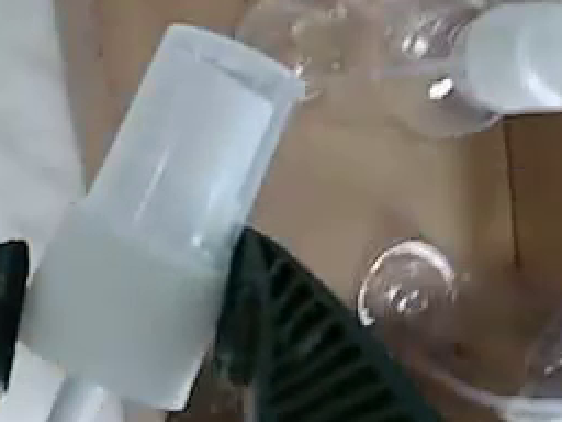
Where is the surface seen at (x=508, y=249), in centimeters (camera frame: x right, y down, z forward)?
(8.4, 1.4, 38.6)

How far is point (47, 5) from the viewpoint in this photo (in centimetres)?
29.7

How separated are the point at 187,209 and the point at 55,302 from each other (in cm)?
2.2

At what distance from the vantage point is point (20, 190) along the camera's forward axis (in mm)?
295

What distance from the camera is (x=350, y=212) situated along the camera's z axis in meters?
0.356

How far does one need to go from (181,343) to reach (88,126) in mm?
167

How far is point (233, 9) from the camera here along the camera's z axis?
0.315 meters

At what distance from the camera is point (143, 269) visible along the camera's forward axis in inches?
5.15

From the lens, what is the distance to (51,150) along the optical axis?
0.987 feet

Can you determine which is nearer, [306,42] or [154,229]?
[154,229]

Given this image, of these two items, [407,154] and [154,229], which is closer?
[154,229]

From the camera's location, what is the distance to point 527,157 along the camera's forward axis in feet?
1.231

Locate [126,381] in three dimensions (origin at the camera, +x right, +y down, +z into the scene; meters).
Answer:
(-0.021, 0.023, 0.132)

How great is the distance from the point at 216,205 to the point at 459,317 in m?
0.257

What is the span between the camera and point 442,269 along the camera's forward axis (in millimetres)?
375

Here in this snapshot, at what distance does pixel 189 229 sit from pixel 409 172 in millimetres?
240

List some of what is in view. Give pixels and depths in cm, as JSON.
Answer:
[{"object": "cardboard box", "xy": [336, 170], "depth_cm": 35.1}]
